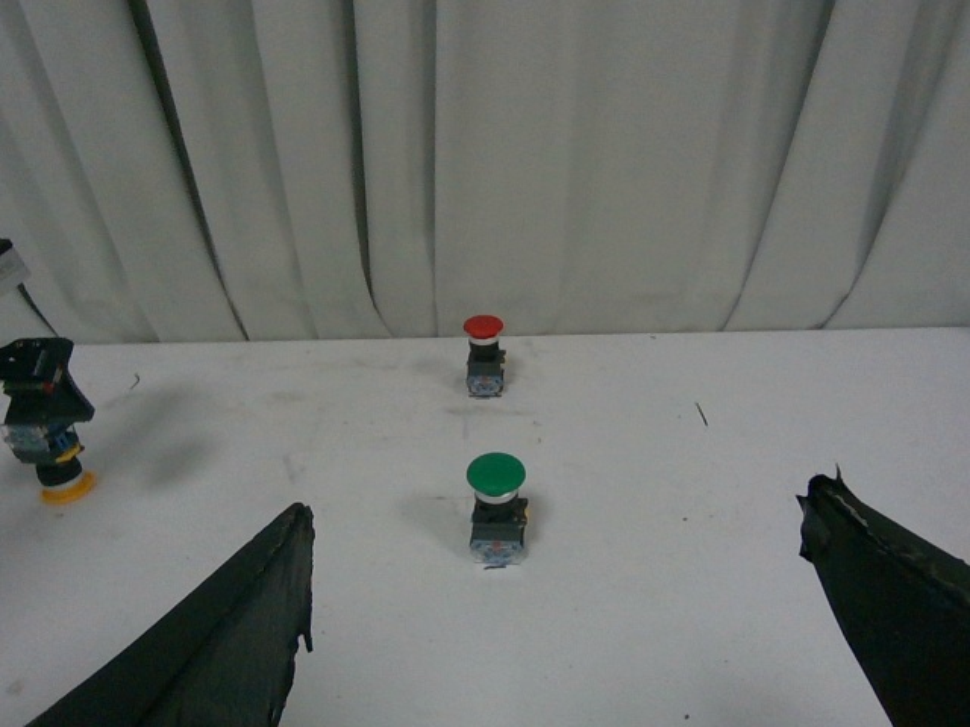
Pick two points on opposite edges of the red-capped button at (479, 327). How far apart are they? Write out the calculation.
True span ~ 3.6 cm
Edge pixels: (464, 327), (502, 327)
Apparent span = 502 - 464 = 38 px
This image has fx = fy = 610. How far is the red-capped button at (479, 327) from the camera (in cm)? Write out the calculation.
Depth = focal length * true span / apparent span = 610 * 3.6 / 38 = 57.8 cm
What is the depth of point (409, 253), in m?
0.645
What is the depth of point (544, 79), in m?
0.543
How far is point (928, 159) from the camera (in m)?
0.567
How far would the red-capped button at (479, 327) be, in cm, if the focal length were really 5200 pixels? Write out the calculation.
Depth = focal length * true span / apparent span = 5200 * 3.6 / 38 = 492.6 cm
